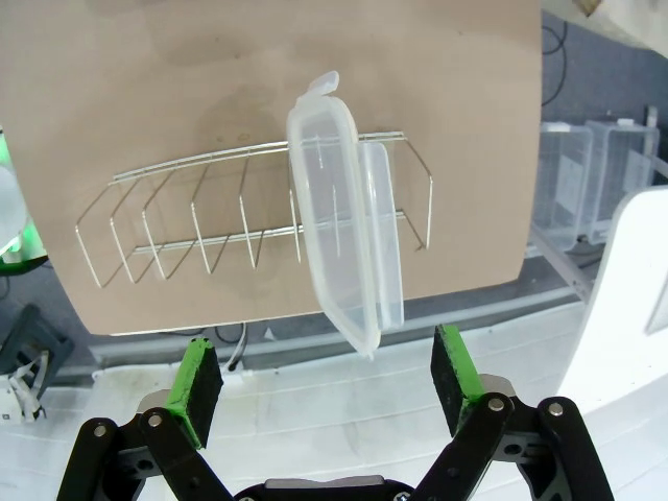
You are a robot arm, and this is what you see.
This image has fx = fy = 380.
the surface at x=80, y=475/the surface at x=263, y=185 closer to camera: The surface at x=80, y=475
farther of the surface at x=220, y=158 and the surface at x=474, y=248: The surface at x=474, y=248
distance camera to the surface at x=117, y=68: 0.293 m
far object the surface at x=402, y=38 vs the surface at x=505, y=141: The surface at x=505, y=141
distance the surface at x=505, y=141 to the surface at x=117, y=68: 0.402 m
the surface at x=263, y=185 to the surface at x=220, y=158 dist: 0.052 m
